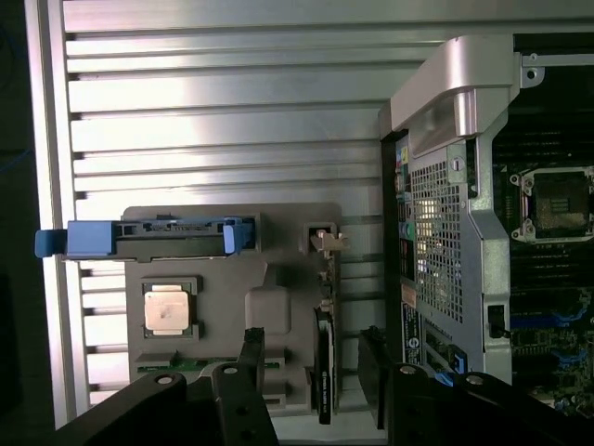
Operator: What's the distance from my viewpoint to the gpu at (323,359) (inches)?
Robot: The range from the camera to the gpu at (323,359) is 11.9 inches.
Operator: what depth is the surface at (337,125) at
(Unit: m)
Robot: The surface at (337,125) sits 0.376 meters from the camera.
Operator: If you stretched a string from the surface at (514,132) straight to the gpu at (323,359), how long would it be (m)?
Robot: The surface at (514,132) and the gpu at (323,359) are 0.287 meters apart.
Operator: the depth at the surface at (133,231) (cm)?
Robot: The surface at (133,231) lies at roughly 22.0 centimeters from the camera.
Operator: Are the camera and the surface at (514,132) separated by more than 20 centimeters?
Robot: Yes
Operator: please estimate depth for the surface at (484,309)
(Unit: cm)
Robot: The camera is separated from the surface at (484,309) by 21.4 centimeters.
